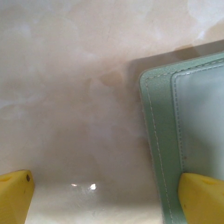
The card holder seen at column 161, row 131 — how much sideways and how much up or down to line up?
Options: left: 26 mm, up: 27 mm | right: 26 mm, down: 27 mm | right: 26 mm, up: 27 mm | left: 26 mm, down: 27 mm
right: 26 mm, up: 27 mm

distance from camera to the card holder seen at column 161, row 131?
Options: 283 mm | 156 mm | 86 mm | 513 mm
86 mm

